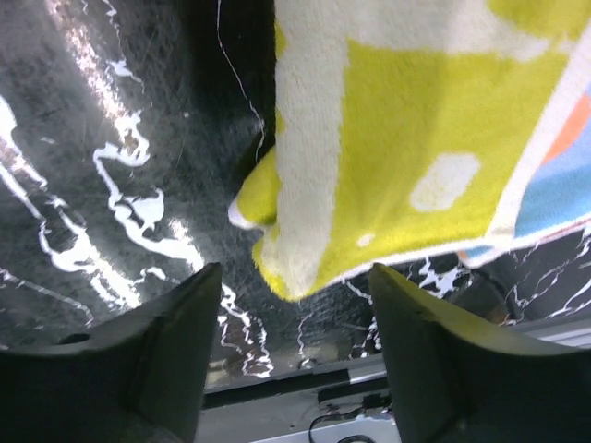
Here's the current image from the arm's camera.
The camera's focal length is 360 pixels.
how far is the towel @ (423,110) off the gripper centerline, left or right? 4.1 cm to the right
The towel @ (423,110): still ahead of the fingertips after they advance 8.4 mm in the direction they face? yep
